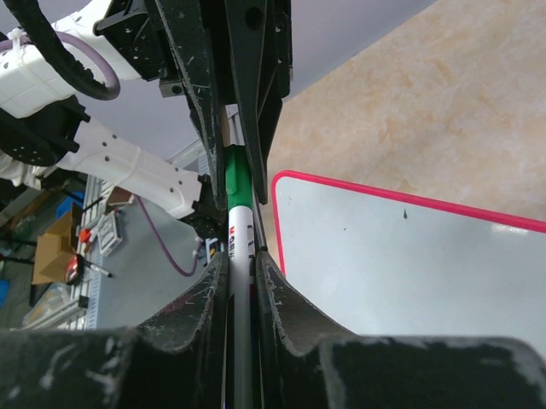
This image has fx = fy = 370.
How far apart, point to point, are point (x=467, y=88) and point (x=165, y=17)? [m] Answer: 0.534
Tell me how much more distant point (x=467, y=88) is than point (x=2, y=119). [m] Answer: 0.192
how far point (x=379, y=267) from point (x=272, y=331)
[m] Answer: 0.261
Ranking point (x=165, y=17) and point (x=272, y=331) by distance from the camera, which comes out farther? Answer: point (x=165, y=17)
